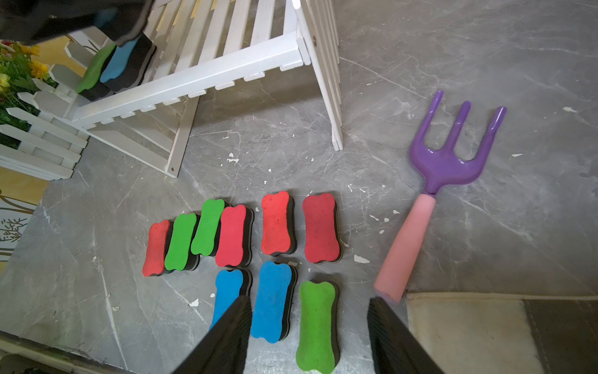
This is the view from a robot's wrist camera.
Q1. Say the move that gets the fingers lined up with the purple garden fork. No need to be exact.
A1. Right by 14 cm / up by 1 cm.

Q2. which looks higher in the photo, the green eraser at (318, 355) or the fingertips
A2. The fingertips.

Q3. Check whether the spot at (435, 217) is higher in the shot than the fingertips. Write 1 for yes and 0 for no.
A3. 1.

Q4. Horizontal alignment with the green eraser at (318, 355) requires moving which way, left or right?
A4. Right.

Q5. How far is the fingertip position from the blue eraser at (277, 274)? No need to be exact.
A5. 14 cm.

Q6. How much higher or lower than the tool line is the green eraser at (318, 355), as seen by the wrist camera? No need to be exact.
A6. Down by 12 cm.

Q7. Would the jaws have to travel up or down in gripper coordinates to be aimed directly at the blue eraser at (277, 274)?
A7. Down.

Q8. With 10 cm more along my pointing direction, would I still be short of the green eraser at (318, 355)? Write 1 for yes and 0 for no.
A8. 0

